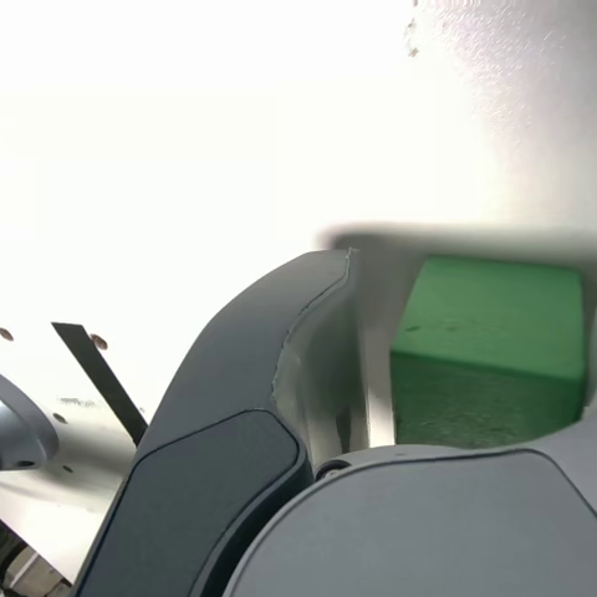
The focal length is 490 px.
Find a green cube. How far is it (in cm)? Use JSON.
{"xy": [489, 345], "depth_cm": 10.4}
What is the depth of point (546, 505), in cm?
5.4
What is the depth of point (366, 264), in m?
0.145
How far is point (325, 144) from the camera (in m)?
0.126
